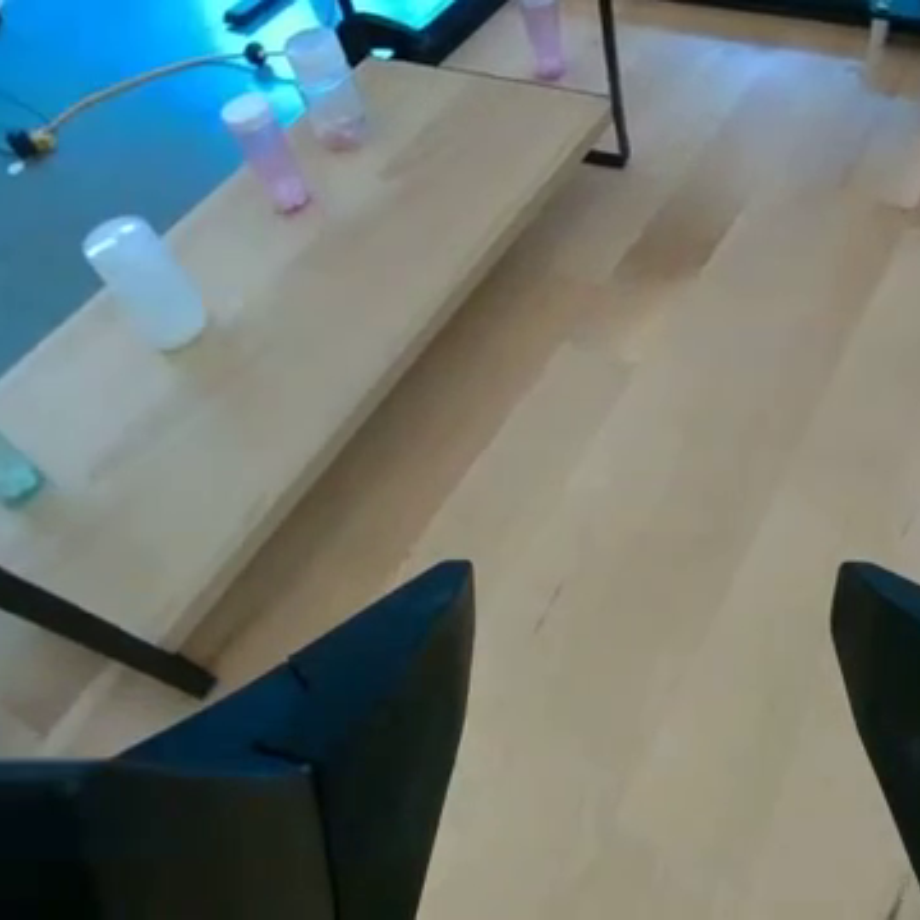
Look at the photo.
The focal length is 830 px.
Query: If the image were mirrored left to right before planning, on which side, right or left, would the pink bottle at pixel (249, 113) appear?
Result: right
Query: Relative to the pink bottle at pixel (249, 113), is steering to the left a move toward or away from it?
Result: toward
